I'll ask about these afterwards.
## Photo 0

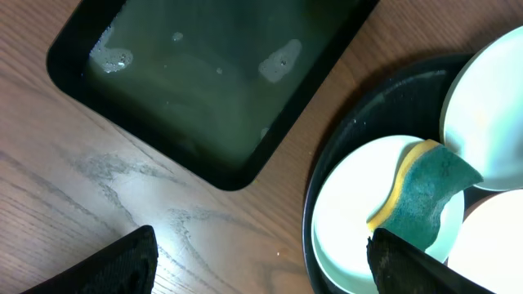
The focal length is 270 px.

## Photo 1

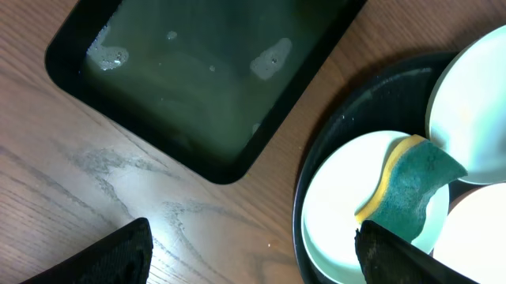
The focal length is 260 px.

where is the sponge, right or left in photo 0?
Right.
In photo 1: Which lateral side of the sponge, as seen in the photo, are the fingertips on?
Left.
